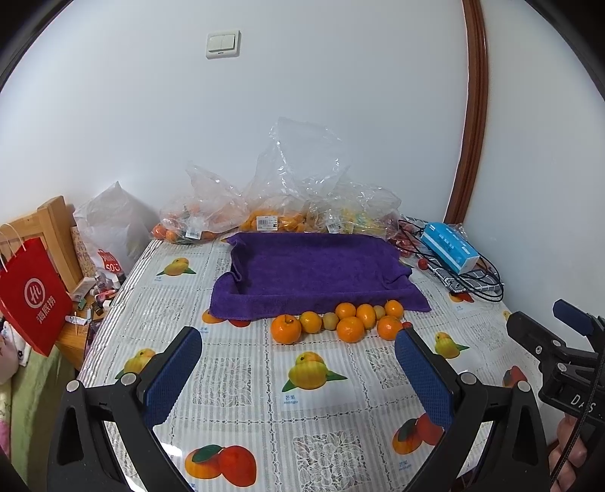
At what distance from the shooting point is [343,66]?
450mm

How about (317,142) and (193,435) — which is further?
(317,142)

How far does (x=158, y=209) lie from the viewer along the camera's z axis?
0.629m

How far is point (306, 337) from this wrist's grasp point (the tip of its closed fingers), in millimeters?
223

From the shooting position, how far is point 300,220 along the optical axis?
0.586 m

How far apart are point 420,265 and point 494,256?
1.062 ft

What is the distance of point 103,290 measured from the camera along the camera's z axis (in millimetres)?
549

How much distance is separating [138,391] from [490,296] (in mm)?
619

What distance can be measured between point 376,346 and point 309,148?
408mm

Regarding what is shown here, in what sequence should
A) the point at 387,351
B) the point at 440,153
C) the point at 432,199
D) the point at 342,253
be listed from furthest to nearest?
the point at 432,199 > the point at 440,153 > the point at 342,253 > the point at 387,351

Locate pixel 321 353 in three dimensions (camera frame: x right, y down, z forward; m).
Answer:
(0.033, 0.131, 0.318)

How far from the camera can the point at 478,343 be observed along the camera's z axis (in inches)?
12.67

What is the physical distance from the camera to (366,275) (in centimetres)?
46.6

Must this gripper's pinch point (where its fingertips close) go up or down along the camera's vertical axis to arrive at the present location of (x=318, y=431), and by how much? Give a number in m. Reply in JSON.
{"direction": "down", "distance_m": 0.162}

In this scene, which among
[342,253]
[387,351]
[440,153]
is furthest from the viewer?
[440,153]

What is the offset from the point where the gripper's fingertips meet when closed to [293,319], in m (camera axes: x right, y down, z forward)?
(-0.006, 0.045, 0.193)

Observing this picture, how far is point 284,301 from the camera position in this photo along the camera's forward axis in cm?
35.6

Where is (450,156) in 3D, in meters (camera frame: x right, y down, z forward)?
(0.524, -0.367, 0.610)

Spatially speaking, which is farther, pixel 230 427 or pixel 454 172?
pixel 454 172

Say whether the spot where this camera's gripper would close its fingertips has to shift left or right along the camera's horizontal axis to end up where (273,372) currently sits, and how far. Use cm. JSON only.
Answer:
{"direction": "left", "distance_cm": 3.3}

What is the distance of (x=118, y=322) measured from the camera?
1.005 ft

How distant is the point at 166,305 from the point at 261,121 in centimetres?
50.2

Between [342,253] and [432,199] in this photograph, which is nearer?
[342,253]

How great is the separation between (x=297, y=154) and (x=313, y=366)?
397 mm

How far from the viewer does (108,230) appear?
1.533 ft

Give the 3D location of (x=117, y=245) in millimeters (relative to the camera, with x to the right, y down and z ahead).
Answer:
(-502, -48, 497)

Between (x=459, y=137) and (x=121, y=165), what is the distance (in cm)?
112.1
